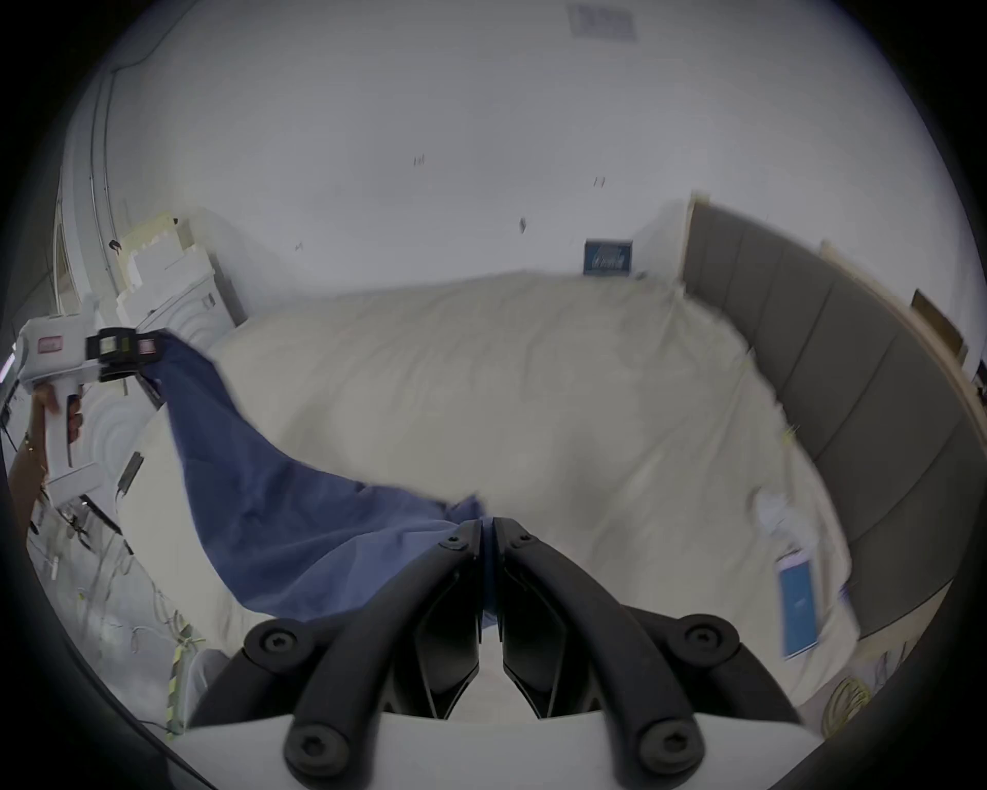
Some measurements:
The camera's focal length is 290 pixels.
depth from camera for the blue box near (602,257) 950 millimeters
